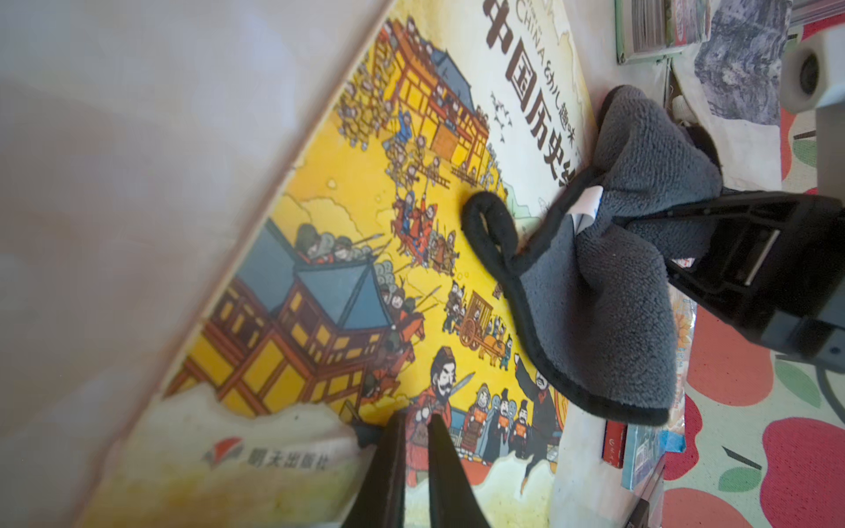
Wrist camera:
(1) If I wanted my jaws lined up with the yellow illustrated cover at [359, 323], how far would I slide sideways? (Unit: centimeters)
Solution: left: 1.7 cm
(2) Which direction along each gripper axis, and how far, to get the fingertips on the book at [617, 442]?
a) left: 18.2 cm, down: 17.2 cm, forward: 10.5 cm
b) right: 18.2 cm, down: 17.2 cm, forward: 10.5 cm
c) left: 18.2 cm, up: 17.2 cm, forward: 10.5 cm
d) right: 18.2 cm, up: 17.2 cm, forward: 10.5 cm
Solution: b)
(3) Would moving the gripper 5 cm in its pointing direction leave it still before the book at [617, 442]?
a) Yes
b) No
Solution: a)
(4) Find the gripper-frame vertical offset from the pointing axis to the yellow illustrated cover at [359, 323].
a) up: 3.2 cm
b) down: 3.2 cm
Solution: a)
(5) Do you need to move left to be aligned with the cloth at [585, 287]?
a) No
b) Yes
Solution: a)
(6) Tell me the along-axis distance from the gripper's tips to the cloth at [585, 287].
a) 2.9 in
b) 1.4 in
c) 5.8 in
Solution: a)
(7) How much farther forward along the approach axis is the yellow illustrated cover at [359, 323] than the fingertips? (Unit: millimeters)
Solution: 8 mm
